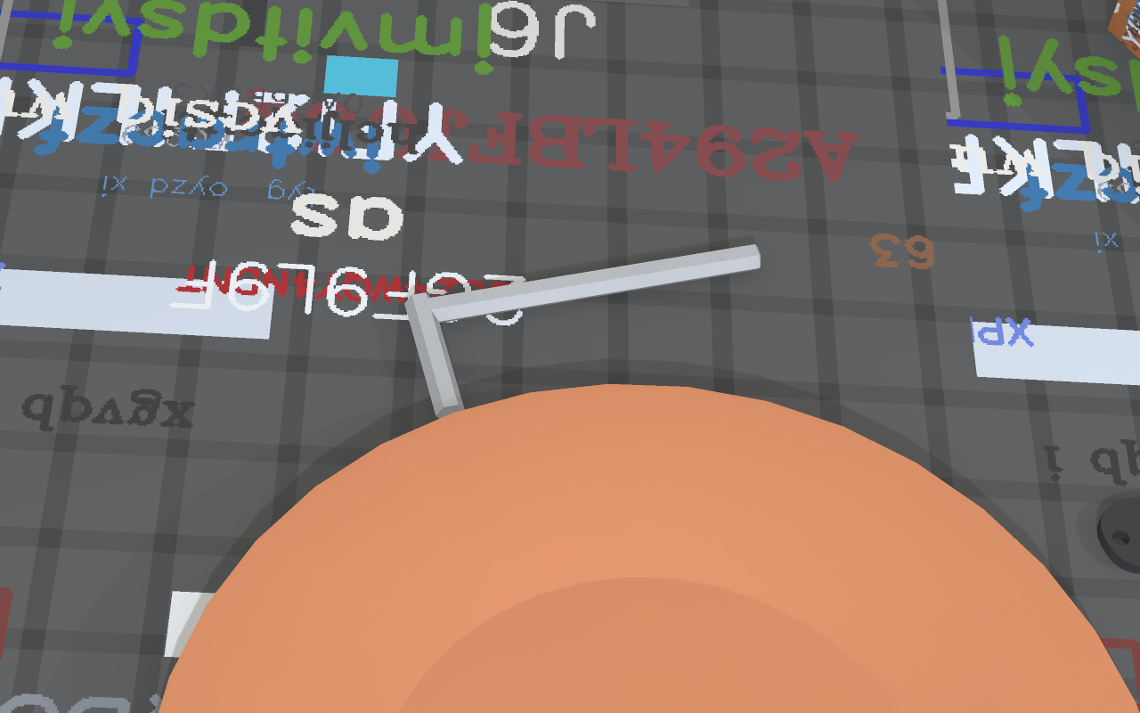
**How much distance separates the camera from point (x=753, y=602)?**
19.8 inches.

**How much distance separates the camera from the hex key at (x=549, y=293)?**
21.5 inches.

**How much distance separates the camera from point (x=5, y=584)?**
19.5 inches.

**How much distance separates the camera from point (x=400, y=324)?**
21.4 inches.

**How much distance separates the camera from point (x=135, y=430)?**
20.5 inches.

**How much distance separates the camera from point (x=149, y=377)?**
20.8 inches.

